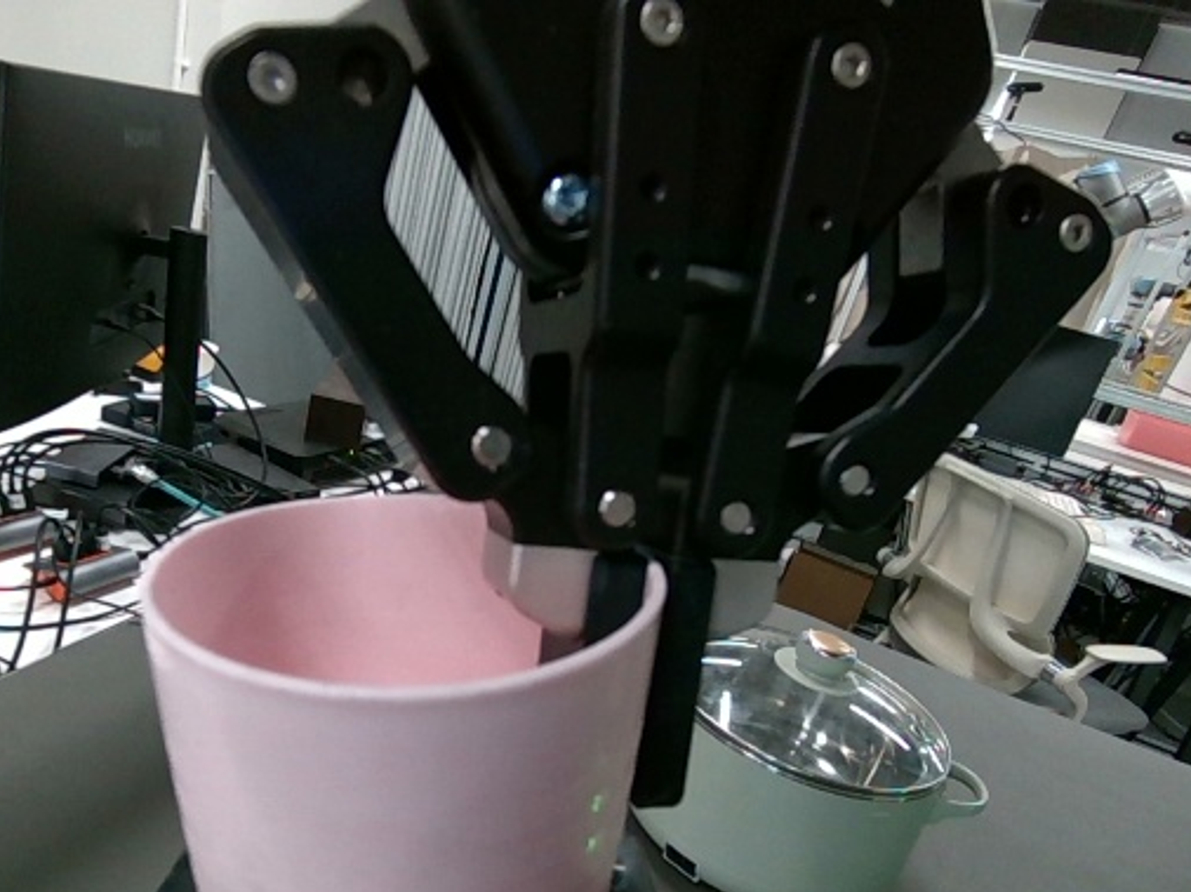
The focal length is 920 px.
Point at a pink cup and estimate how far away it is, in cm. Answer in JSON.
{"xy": [406, 789], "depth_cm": 9.7}
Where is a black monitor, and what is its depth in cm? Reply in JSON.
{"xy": [97, 257], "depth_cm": 93.4}
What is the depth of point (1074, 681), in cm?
177.6
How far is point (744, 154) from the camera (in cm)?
11.8
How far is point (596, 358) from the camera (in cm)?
11.6
